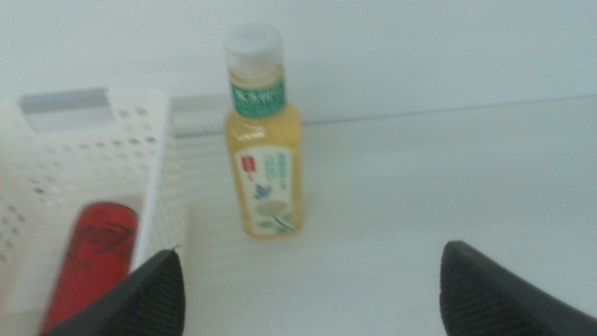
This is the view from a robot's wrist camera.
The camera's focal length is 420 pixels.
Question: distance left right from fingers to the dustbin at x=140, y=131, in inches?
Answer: left 5.6 in

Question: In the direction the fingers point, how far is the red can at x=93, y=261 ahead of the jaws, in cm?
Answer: 18.5 cm

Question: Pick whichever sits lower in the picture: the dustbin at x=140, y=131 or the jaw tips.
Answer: the jaw tips

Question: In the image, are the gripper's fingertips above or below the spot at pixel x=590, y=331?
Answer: above

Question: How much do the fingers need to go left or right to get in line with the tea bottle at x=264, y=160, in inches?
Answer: left 1.2 in

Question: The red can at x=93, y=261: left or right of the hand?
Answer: left

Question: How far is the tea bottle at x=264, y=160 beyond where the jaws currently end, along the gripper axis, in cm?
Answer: 20.2 cm

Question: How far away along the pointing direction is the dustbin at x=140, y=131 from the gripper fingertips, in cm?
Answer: 26.2 cm

